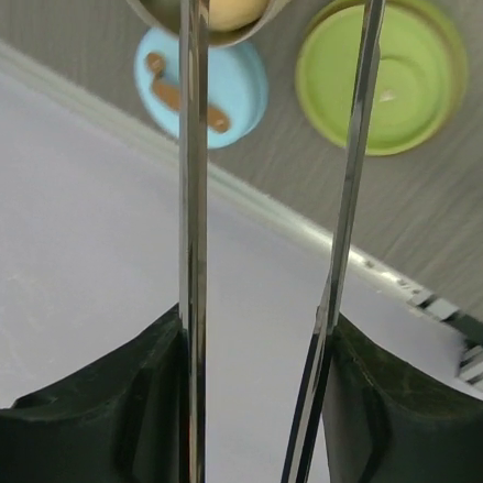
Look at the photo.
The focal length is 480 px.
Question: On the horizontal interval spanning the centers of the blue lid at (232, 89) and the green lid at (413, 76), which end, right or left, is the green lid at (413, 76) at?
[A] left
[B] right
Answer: B

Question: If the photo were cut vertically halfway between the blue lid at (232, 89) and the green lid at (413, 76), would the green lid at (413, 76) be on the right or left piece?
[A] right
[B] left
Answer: A

